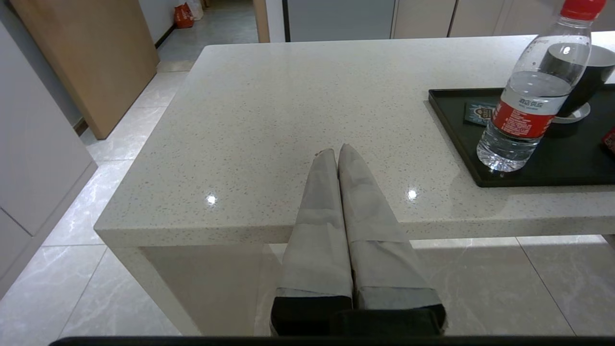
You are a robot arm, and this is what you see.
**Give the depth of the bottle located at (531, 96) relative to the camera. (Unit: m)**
It's about 0.353 meters away.

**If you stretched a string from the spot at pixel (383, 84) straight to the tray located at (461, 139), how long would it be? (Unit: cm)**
About 22.9 centimeters, straight-line.

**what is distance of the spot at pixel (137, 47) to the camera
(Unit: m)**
Estimated at 2.482 meters.

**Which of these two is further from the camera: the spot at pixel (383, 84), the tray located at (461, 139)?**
Looks like the spot at pixel (383, 84).

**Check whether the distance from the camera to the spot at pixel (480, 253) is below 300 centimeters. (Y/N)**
Y

